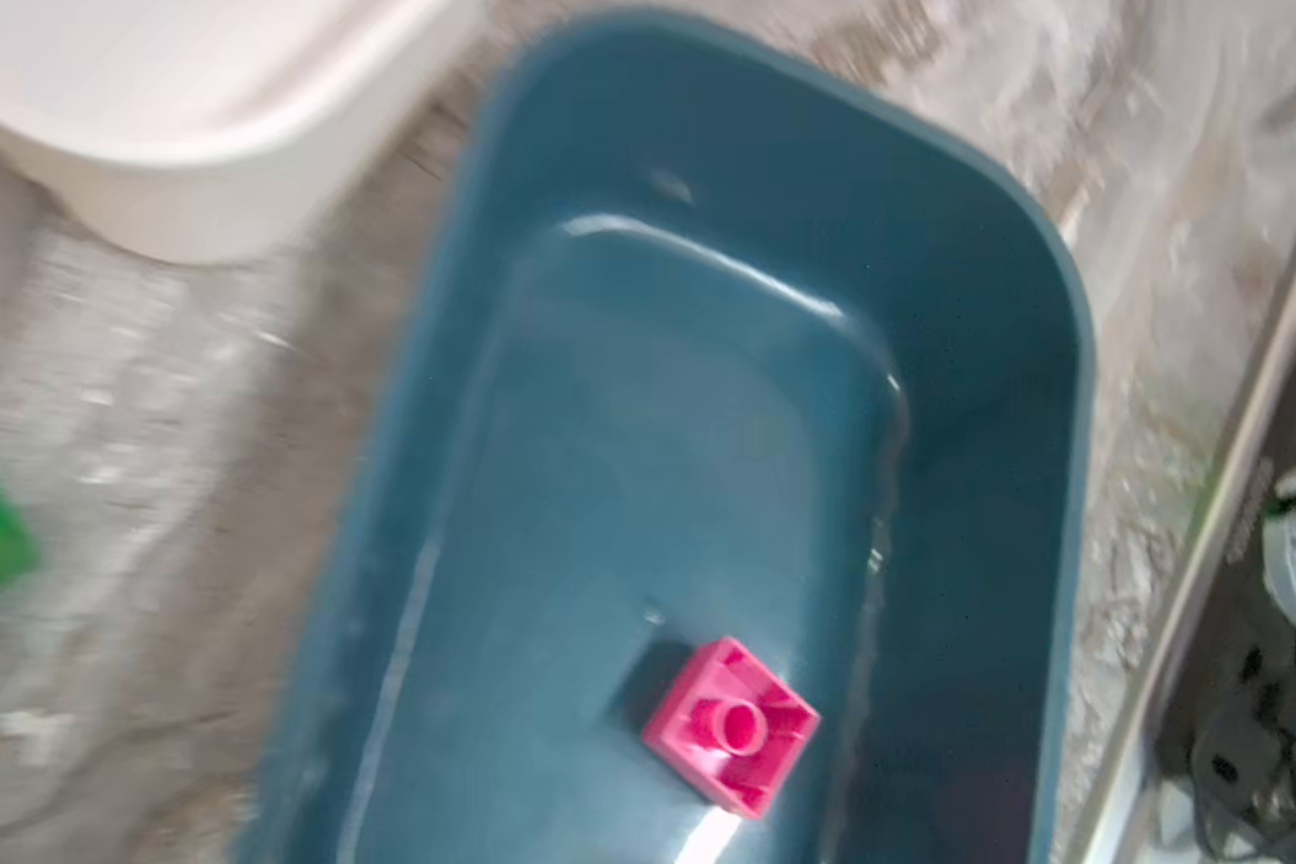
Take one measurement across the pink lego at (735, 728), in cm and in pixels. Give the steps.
Real size ≈ 3.7 cm
Opposite edges: (675, 684), (791, 769)
Size in the image = √((791 − 675)² + (769 − 684)²) = 144 px
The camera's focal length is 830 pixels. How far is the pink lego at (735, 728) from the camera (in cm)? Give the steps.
Distance from the camera = focal length × real size / size in the image = 830 × 3.7 / 144 = 21.3 cm
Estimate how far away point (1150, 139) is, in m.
0.327
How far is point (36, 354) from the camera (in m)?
0.212
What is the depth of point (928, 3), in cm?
31.0
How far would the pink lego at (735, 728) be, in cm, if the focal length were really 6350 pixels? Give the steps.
Distance from the camera = focal length × real size / size in the image = 6350 × 3.7 / 144 = 163.2 cm
